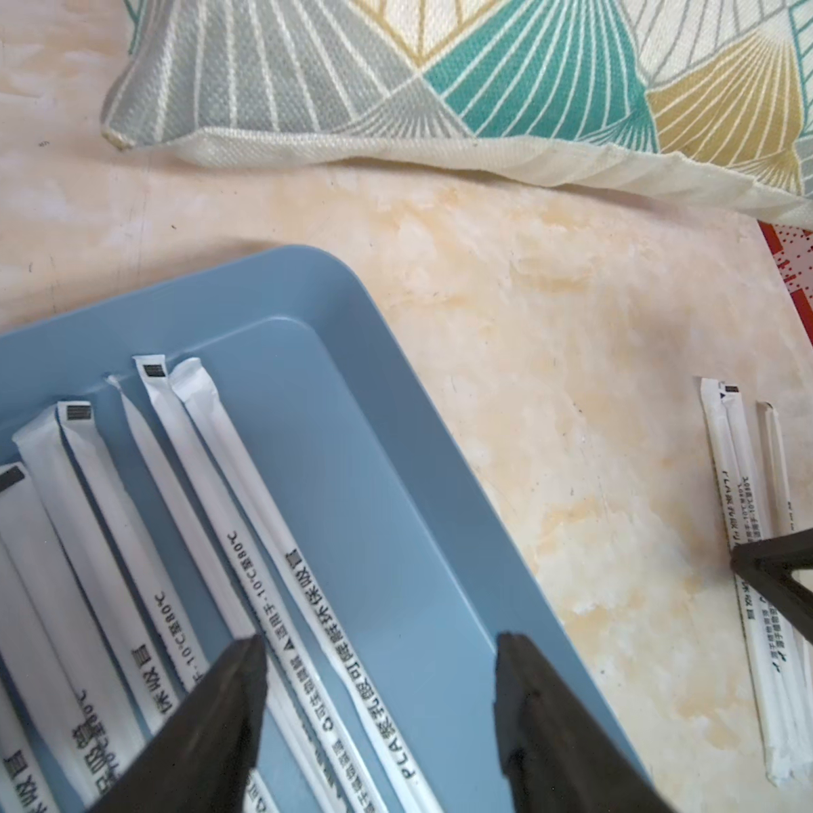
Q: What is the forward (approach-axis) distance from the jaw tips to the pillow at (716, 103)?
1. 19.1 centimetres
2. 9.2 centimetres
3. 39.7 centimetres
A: 1
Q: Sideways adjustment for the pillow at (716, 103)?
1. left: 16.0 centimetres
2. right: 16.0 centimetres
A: 2
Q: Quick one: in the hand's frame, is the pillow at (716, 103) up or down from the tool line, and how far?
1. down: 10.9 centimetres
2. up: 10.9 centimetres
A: 2
